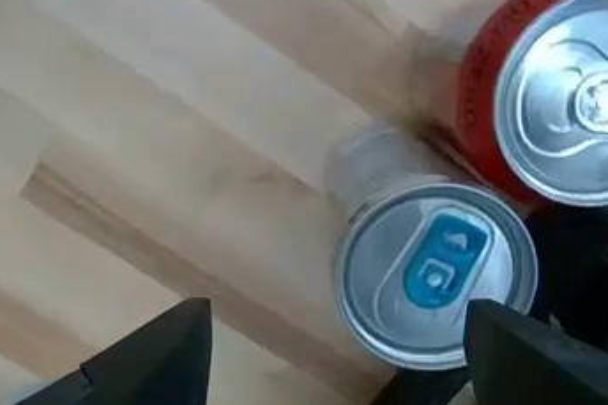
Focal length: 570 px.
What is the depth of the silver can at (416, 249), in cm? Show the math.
Actual span ≈ 4.9 cm
Endpoints: (356, 336), (463, 184)
Apparent span = sqrt((463 - 356)^2 + (336 - 184)^2) = 186 px
Depth = focal length * actual span / apparent span = 570 * 4.9 / 186 = 15.0 cm
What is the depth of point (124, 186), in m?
0.287
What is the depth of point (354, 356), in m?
0.306
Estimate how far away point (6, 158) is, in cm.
28.7
